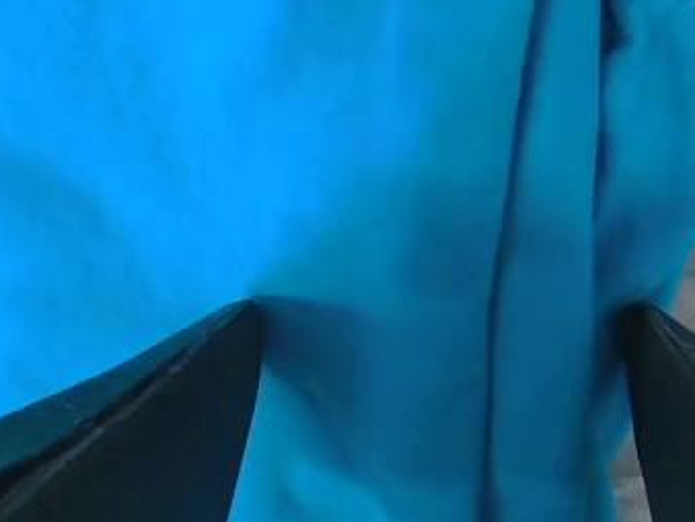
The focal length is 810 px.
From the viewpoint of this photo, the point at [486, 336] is 0.126 m away.
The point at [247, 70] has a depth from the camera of 0.124 m.
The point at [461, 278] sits 0.123 m from the camera.
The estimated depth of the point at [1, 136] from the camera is 0.147 m.
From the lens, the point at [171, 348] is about 0.124 m away.
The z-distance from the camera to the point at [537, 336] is 0.122 m.
